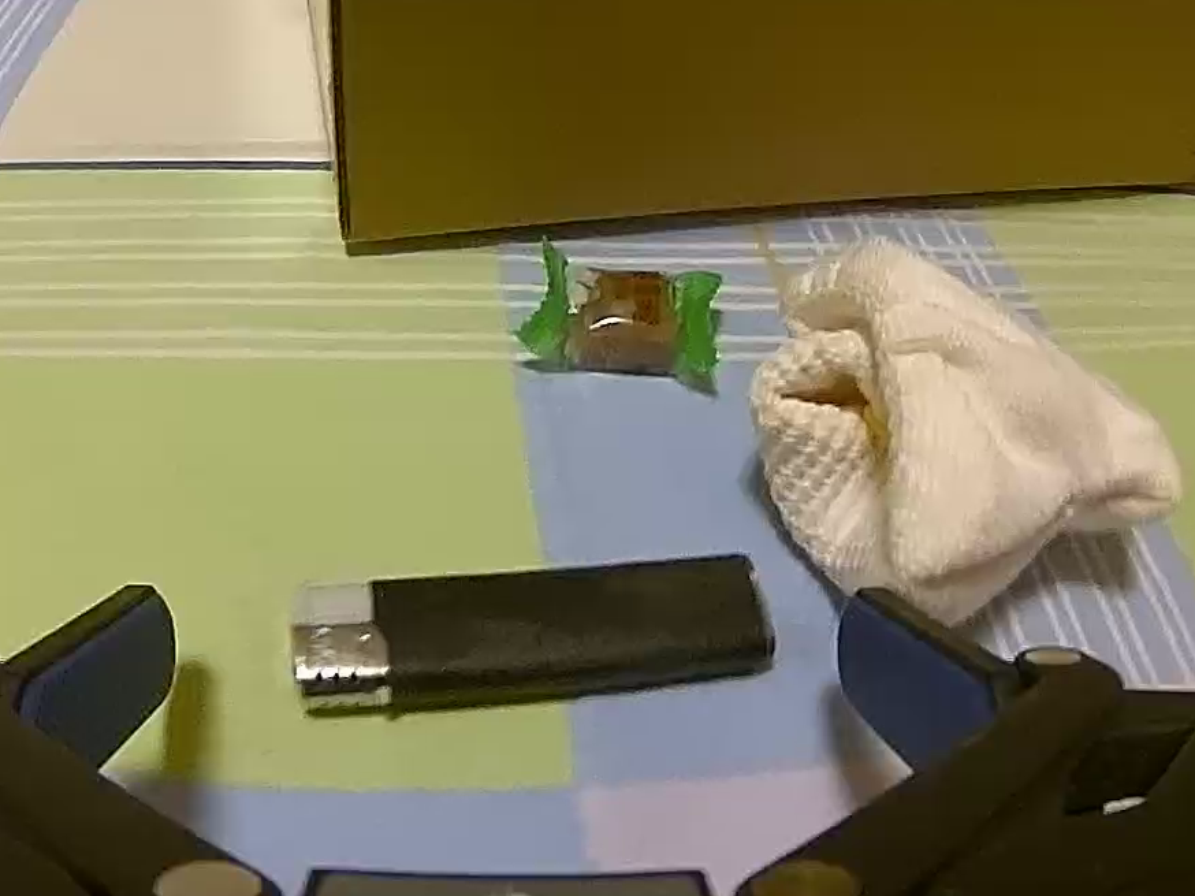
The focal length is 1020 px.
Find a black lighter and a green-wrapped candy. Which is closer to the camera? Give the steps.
Black lighter: at (535, 634), depth: about 16.6 cm
Green-wrapped candy: at (626, 326), depth: about 21.7 cm
Depths: 16.6 < 21.7
Closer: black lighter
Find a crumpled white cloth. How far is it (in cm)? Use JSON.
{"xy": [938, 423], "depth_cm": 15.0}
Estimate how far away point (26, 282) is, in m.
0.230
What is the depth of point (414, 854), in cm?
14.4
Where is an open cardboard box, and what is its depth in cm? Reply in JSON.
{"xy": [808, 0], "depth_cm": 21.9}
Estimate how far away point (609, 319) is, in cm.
21.7
